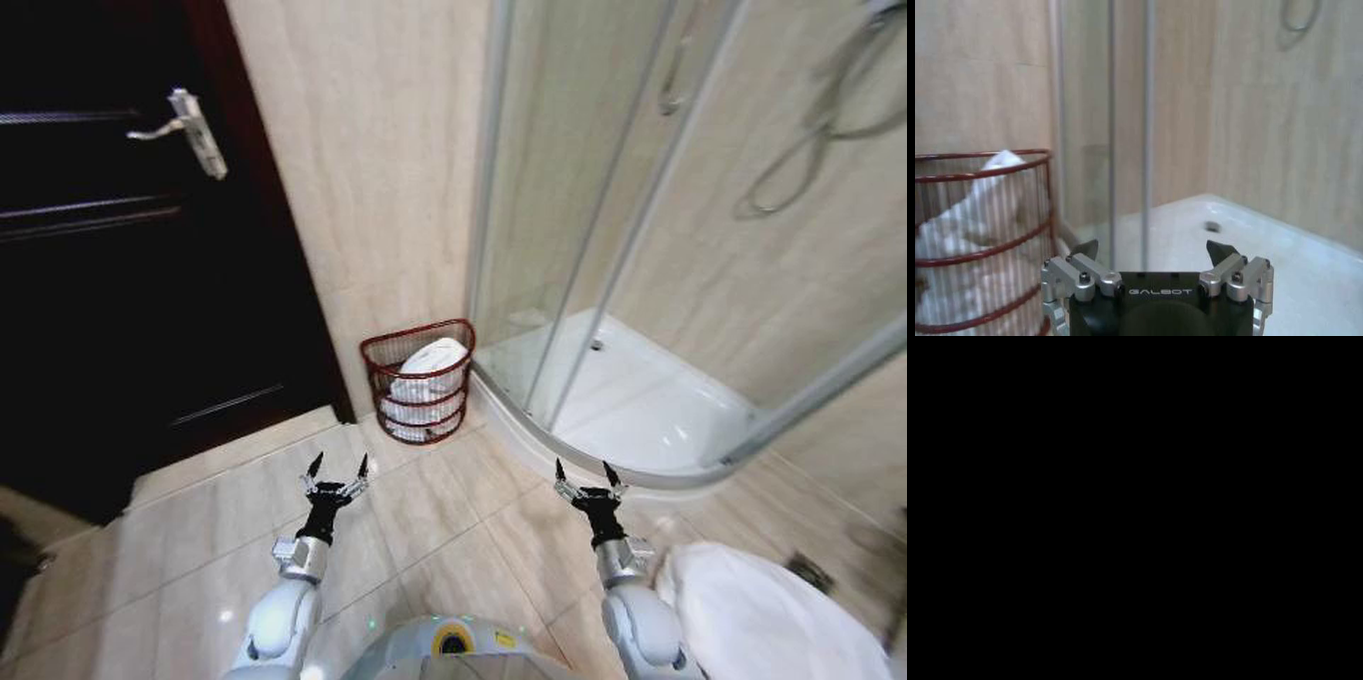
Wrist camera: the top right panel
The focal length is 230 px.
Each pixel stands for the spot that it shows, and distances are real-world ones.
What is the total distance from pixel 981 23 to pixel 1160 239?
0.802 metres

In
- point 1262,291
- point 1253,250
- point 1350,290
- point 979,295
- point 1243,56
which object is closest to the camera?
point 1262,291

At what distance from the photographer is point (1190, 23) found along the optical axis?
3.488ft

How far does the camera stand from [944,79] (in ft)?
2.038

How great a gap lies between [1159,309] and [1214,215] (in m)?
1.066

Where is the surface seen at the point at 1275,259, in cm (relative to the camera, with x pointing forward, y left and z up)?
(81.0, -48.0, -23.4)

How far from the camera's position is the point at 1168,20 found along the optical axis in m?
0.991

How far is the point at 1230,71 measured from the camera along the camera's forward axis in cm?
110.9

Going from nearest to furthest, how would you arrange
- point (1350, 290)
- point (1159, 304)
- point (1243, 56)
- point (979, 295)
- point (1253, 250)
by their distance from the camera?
1. point (1159, 304)
2. point (979, 295)
3. point (1350, 290)
4. point (1253, 250)
5. point (1243, 56)

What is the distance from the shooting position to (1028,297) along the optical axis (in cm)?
62.1

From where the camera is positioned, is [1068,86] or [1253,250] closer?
[1068,86]

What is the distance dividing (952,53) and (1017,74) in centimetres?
15.9

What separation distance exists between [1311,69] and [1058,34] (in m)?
0.917

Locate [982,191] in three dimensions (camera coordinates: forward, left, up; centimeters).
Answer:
(50.8, 35.9, -3.3)

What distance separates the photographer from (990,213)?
0.528 metres

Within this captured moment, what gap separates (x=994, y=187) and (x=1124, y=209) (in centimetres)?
30.4

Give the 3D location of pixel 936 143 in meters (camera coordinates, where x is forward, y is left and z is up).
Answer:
(0.630, 0.574, 0.059)

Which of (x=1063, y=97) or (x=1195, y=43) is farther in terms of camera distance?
(x=1195, y=43)

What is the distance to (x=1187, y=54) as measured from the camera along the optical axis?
107.6cm

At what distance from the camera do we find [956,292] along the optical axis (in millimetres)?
521

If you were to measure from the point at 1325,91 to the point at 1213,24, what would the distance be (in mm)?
557

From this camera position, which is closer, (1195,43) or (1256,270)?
(1256,270)

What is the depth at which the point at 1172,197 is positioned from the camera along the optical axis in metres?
1.145
